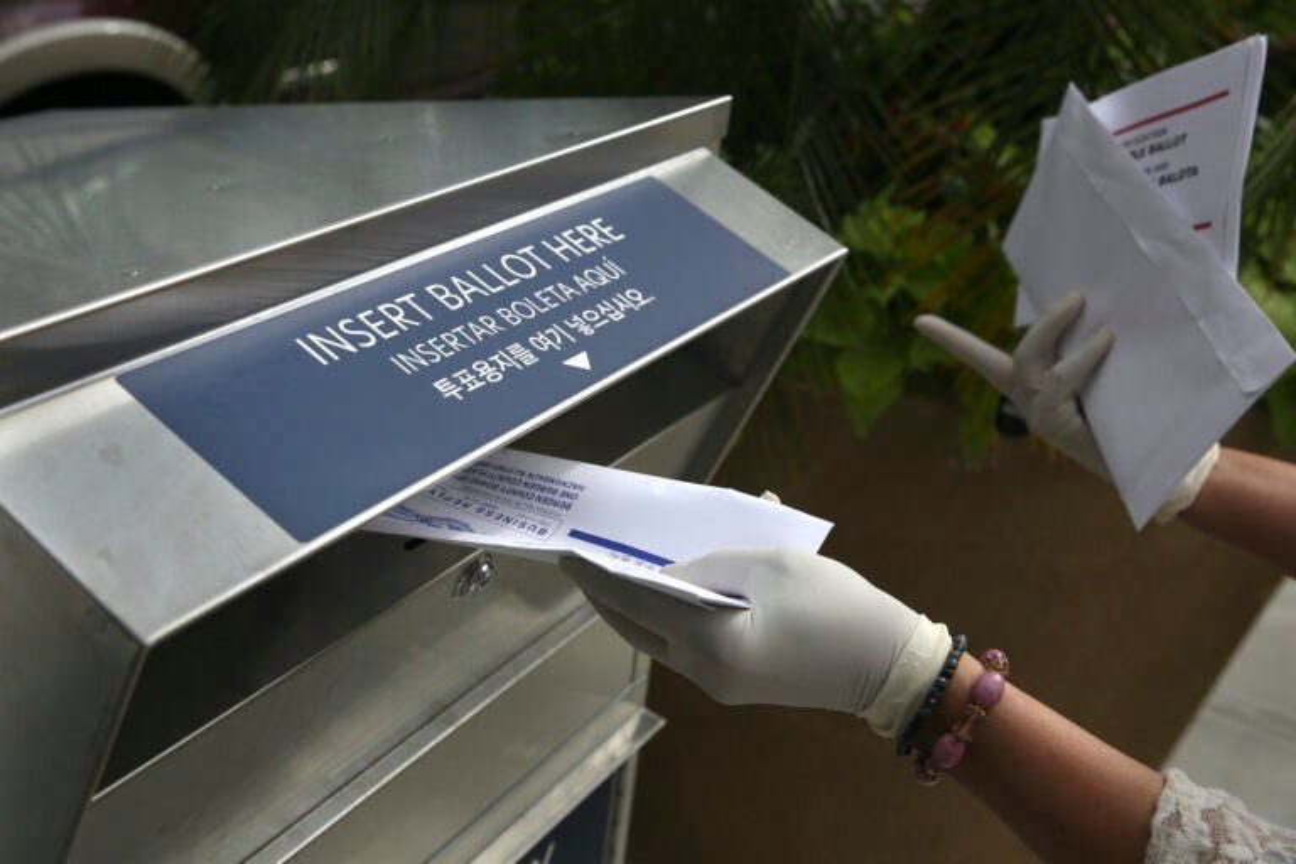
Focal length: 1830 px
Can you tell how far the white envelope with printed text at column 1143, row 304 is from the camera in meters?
~0.873 m.
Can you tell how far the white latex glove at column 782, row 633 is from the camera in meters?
~0.762 m.
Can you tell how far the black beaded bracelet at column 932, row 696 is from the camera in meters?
~0.808 m.
